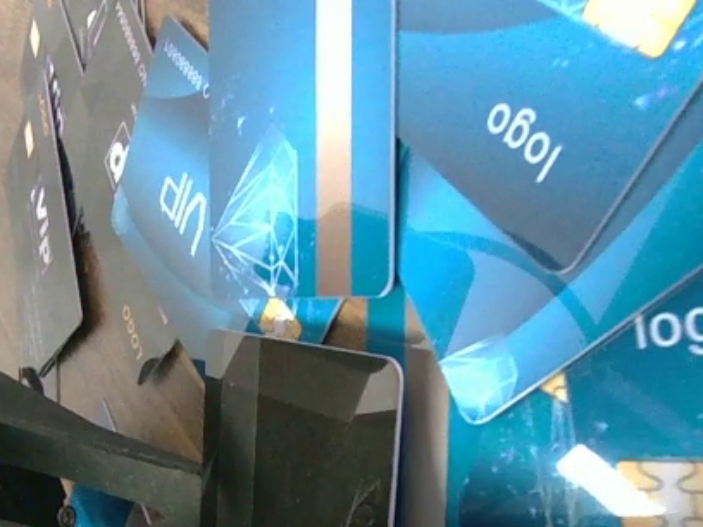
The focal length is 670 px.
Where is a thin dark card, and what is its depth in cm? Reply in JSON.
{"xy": [50, 314], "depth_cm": 22.5}
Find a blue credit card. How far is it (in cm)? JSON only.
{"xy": [300, 12], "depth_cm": 10.7}
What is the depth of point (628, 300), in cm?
6.7
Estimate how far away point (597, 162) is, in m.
0.068
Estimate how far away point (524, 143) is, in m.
0.075
